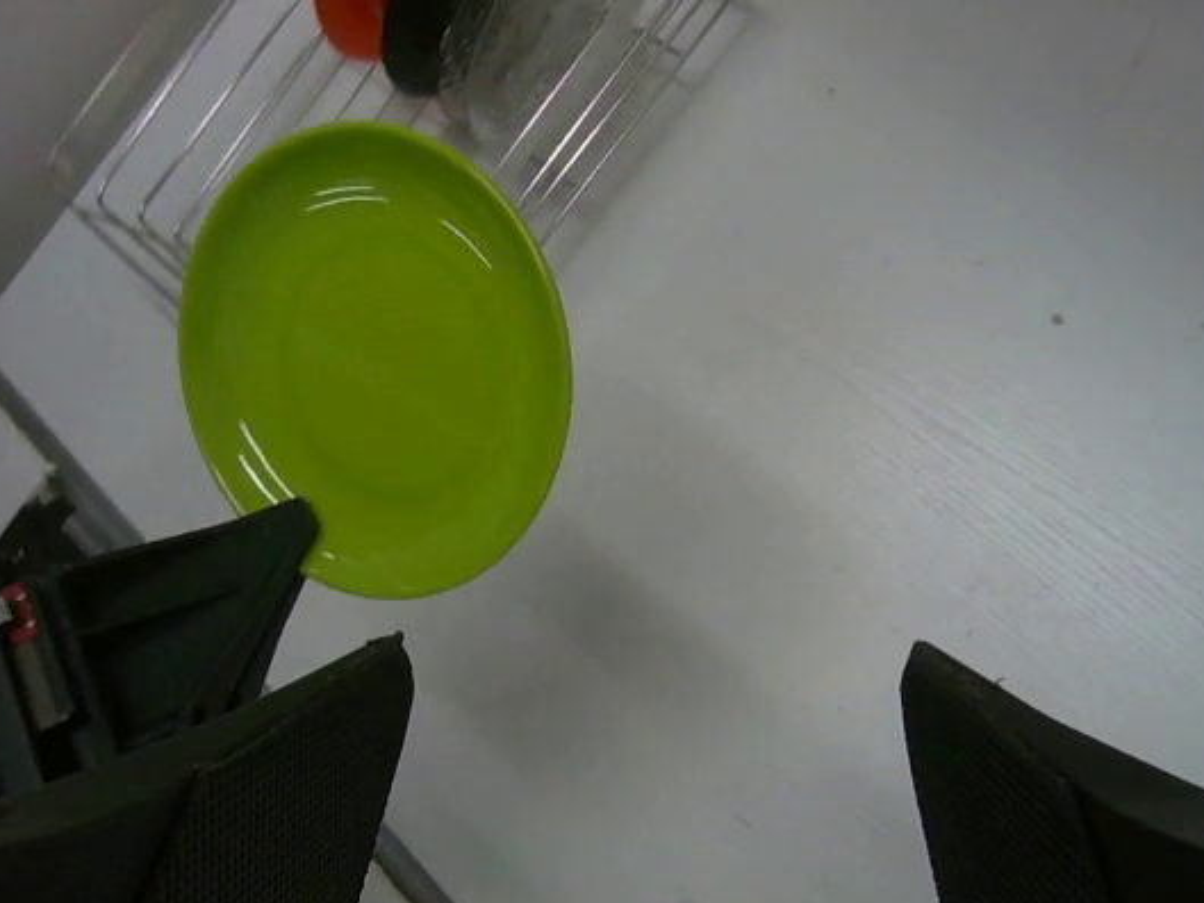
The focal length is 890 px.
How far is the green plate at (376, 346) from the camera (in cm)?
27.8
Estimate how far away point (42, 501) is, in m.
0.680
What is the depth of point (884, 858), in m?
0.465
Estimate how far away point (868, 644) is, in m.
0.488
